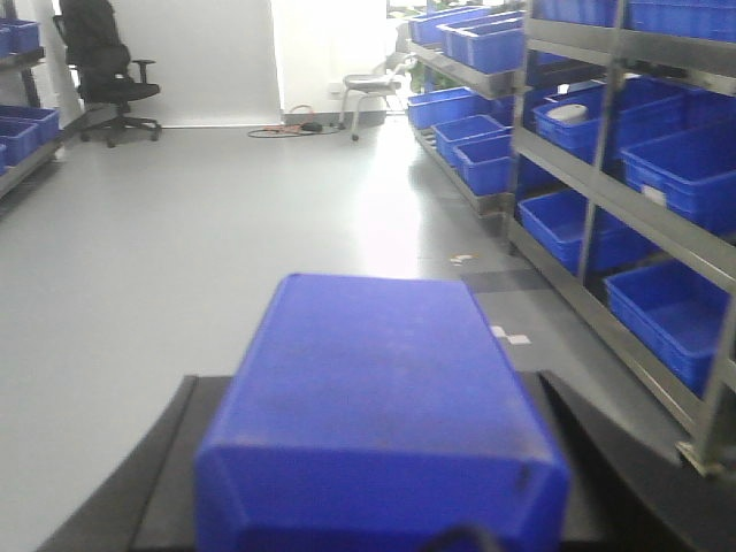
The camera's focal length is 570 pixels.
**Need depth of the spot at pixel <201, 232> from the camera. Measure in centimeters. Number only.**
280.7

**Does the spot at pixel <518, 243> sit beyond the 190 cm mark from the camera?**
Yes

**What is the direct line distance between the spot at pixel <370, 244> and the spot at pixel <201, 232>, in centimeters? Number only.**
83.4

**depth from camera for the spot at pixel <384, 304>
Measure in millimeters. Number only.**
107

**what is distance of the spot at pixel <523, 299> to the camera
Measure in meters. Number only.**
2.163

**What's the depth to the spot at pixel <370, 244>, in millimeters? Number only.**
2649

